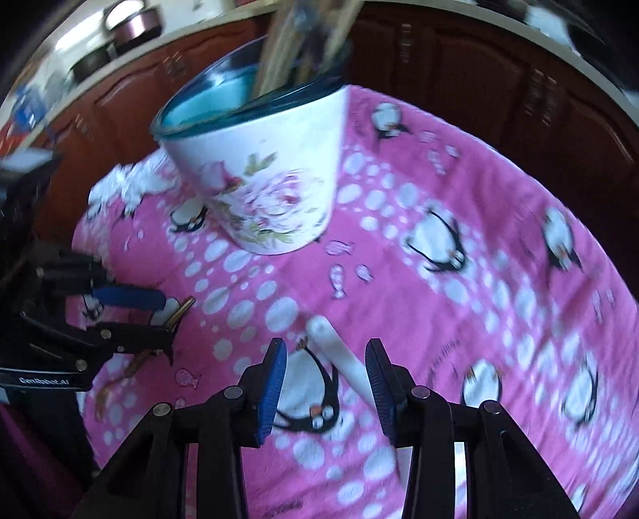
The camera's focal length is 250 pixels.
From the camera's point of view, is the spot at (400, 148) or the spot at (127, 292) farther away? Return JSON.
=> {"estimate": "spot at (400, 148)"}
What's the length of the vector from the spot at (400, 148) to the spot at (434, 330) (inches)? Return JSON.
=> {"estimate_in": 6.4}
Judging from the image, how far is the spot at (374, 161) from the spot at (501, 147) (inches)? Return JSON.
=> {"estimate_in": 24.8}
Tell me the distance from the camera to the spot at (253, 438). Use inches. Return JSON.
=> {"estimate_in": 2.6}
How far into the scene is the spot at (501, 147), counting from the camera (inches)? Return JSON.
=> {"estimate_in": 19.6}
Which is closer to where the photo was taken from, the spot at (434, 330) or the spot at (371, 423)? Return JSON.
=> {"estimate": "spot at (371, 423)"}
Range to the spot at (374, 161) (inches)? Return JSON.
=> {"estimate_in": 8.2}
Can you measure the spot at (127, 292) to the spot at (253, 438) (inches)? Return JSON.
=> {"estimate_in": 5.7}
